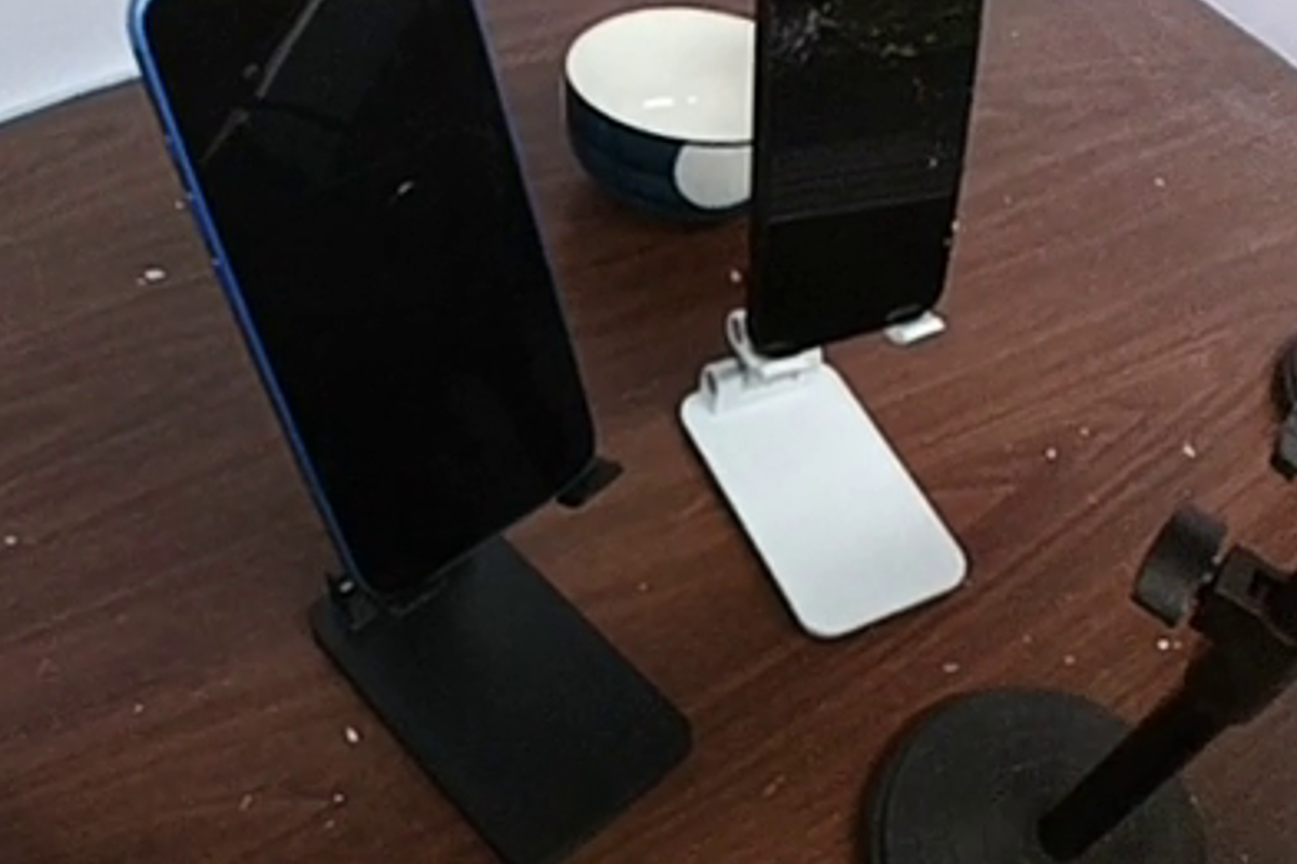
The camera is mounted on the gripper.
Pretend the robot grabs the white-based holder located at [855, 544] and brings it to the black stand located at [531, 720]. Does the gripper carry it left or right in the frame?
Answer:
left
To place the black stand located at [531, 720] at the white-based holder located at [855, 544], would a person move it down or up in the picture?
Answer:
up
